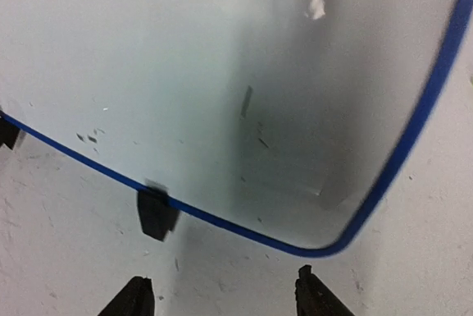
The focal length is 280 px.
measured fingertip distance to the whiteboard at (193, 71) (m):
0.08
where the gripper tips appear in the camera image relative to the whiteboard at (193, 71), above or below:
below
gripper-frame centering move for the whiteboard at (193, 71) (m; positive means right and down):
[-0.01, -0.07]
